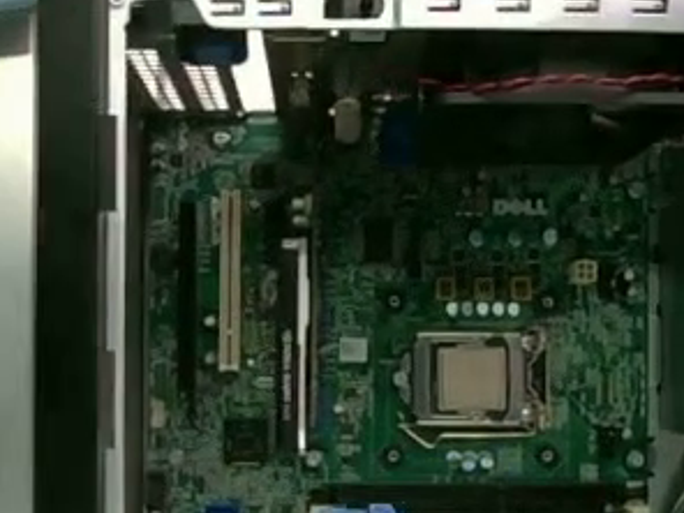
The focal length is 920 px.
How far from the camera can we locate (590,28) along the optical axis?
30.1 centimetres

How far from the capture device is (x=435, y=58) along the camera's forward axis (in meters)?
0.326

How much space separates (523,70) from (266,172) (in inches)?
6.63

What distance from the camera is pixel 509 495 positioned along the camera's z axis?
43.1 centimetres

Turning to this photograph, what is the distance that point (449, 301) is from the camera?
43.9 centimetres

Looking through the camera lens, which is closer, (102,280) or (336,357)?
(102,280)

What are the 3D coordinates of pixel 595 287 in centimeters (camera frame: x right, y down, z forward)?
(12.3, 1.6, 44.9)

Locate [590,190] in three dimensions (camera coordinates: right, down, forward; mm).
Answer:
(121, -31, 455)

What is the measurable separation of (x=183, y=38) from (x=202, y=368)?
17.4 centimetres

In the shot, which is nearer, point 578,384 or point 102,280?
point 102,280

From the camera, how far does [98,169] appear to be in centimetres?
29.6

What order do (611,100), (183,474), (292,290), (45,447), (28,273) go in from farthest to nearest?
(28,273) > (183,474) > (292,290) > (611,100) > (45,447)

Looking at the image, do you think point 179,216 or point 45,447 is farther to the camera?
point 179,216

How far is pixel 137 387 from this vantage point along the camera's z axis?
427 millimetres

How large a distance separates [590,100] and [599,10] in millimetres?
28

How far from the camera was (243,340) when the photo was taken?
439 mm

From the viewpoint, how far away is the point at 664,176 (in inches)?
18.09

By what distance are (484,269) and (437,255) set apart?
23mm

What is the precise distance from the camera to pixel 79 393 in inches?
11.19

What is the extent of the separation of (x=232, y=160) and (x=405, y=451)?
0.538ft

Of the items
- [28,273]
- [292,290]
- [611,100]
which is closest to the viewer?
[611,100]

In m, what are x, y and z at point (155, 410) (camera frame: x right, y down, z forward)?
(-0.089, 0.074, 0.432)

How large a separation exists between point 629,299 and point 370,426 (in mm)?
140
